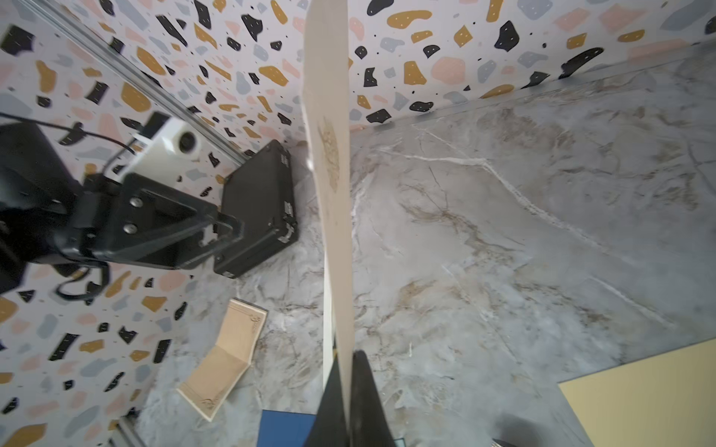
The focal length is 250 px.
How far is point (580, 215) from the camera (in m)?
0.304
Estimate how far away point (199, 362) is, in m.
0.552
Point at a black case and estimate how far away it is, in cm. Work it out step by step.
Location: (257, 197)
Opposite edges: (254, 266), (268, 143)
Span in pixels = sqrt((268 - 254)^2 + (266 - 143)^2) = 124 px
Actual span: about 30.2 cm
Depth = focal length * actual span / span in pixels = 250 * 30.2 / 124 = 60.9 cm
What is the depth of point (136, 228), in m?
0.199
